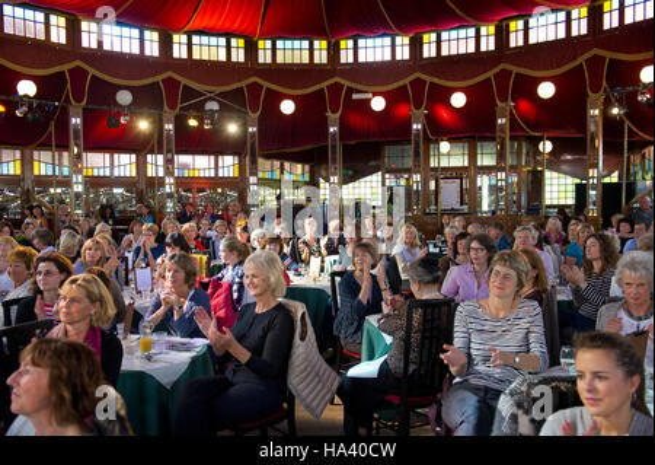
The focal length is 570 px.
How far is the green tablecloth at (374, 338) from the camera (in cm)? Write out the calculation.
Edges: (378, 315), (374, 359)
Actual size ≈ 30.4 cm
Size in the image = √((378 - 374)² + (359 - 315)²) = 44 px
Distance = focal length × actual size / size in the image = 570 × 30.4 / 44 = 393.8 cm
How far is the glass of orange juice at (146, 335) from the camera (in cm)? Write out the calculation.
Edges: (146, 321), (145, 354)
Actual size ≈ 17.6 cm
Size in the image = √((146 - 145)² + (354 - 321)²) = 33 px
Distance = focal length × actual size / size in the image = 570 × 17.6 / 33 = 304.0 cm
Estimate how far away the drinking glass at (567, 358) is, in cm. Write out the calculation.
Edges: (569, 345), (569, 374)
Actual size ≈ 13.2 cm
Size in the image = 374 - 345 = 29 px
Distance = focal length × actual size / size in the image = 570 × 13.2 / 29 = 259.4 cm
